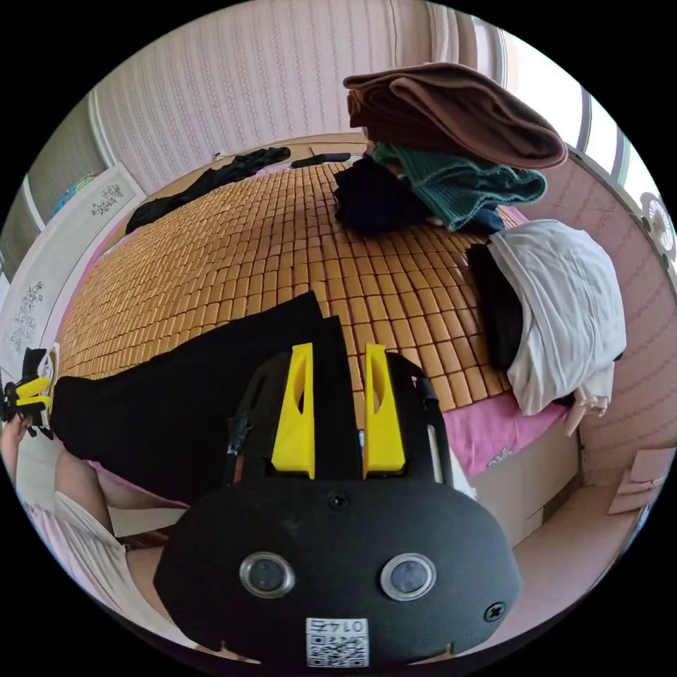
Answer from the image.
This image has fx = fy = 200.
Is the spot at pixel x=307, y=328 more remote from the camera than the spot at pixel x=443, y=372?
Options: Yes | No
Yes
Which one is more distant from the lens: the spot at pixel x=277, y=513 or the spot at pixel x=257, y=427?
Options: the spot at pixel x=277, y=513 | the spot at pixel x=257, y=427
the spot at pixel x=257, y=427
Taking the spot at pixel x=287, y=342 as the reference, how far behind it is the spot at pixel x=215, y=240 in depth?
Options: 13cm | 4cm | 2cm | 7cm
13cm
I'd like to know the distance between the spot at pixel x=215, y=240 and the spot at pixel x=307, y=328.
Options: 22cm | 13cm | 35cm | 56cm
35cm
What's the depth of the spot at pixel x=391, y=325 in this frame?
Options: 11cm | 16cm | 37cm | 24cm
24cm
